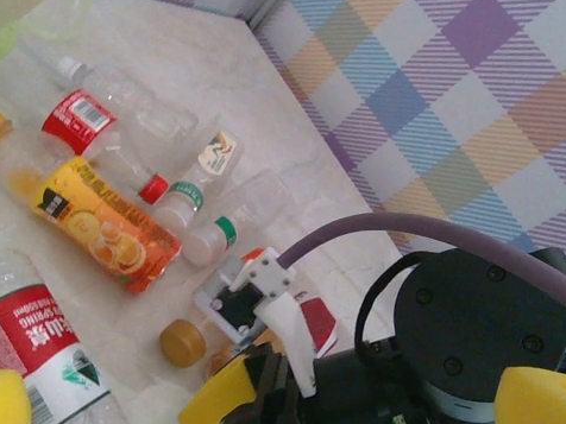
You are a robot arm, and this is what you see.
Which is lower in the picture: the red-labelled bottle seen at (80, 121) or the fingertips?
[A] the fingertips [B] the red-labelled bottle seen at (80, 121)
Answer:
A
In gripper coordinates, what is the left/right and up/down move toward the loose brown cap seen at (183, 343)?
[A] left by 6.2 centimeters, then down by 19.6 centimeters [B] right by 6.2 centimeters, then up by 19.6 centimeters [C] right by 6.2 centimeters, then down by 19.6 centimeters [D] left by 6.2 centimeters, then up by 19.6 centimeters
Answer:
A
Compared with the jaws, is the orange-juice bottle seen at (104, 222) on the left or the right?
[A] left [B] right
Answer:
A
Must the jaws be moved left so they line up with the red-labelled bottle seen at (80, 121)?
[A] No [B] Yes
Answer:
B
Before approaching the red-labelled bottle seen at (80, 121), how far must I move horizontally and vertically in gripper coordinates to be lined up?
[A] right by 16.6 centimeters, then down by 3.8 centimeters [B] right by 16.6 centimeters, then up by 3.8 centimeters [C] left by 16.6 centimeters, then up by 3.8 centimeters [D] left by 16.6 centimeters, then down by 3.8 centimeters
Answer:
D
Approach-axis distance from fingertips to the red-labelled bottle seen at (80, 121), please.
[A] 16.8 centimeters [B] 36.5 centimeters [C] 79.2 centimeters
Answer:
B
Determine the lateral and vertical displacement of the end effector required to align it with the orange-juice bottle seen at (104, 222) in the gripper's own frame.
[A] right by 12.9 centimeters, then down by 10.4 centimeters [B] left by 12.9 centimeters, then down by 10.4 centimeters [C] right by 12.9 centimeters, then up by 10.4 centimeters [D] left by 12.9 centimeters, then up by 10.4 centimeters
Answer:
B
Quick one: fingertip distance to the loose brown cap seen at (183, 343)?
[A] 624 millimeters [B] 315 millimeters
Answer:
B
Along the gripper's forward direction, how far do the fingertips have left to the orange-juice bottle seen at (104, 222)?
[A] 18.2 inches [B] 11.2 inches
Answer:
B
